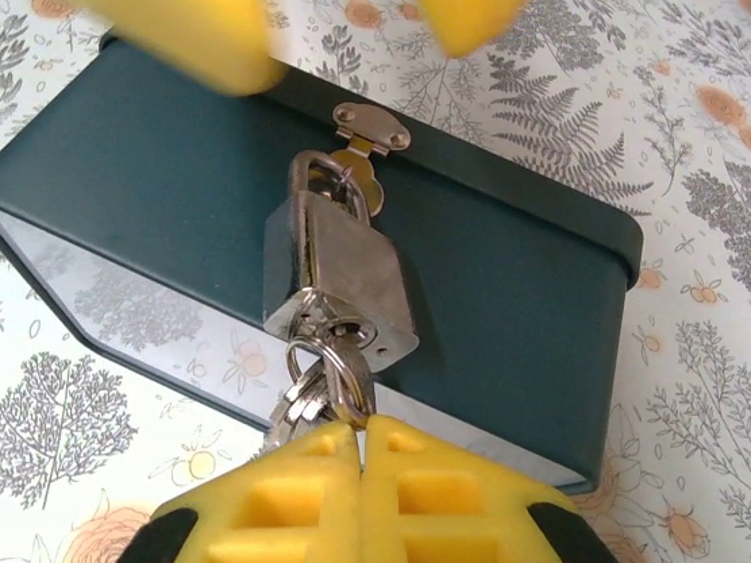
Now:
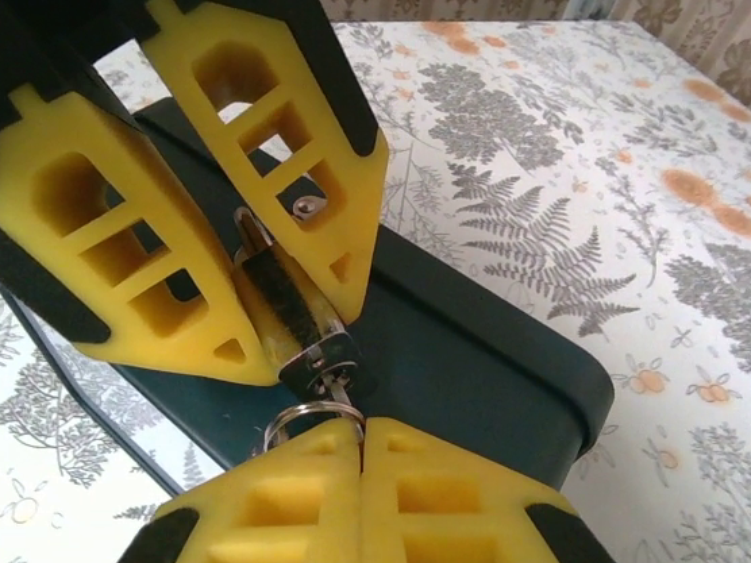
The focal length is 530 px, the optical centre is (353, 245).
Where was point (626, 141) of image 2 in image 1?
[667, 52]
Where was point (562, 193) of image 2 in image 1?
[596, 97]
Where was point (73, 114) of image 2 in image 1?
moved
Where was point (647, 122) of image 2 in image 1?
[693, 35]
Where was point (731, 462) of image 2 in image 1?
[707, 352]
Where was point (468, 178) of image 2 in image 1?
[505, 72]
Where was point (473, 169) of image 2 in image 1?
[512, 63]
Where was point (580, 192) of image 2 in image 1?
[613, 98]
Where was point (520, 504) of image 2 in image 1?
on the gripper
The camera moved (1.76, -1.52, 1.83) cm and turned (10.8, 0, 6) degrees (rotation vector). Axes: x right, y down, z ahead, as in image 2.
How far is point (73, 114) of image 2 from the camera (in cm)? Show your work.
Same point in image 1: it moved, so can't triangulate
Depth by eye ≈ 7.0 cm
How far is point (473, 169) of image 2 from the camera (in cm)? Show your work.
Same point in image 1: (512, 63)
Lens distortion: small
With the camera's turn undone = (512, 63) rotated by (-10.8, 0, -6) degrees = (491, 154)
Disparity in x = 491 - 473 = 18 px
Pixels from centre = 491 - 353 = 138 px
Depth = (focal length * move right - pixels from centre * move ahead) / disparity = (530 * 1.76 - 138 * 1.83) / 18 = (932.8 - 252.54) / 18 = 680.26 / 18 = 37.8 cm
